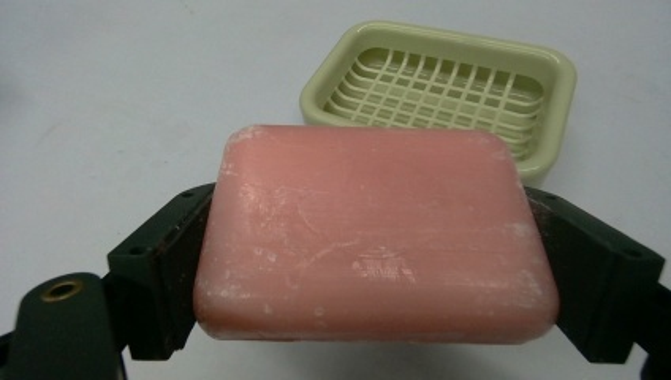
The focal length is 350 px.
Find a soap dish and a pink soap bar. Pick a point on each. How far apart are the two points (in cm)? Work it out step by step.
Soap dish: pixel (442, 87), depth ≈ 18.7 cm
Pink soap bar: pixel (372, 233), depth ≈ 7.1 cm
Offset across the image ≈ 8.2 cm
Depth offset = 18.7 - 7.1 = 11.6 cm
Straight-line distance = √(offset across the image² + depth offset²) = √(8.2² + 11.6²) = 14.2 cm
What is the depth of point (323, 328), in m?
0.064
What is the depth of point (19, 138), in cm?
24.5
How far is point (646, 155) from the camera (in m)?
0.167
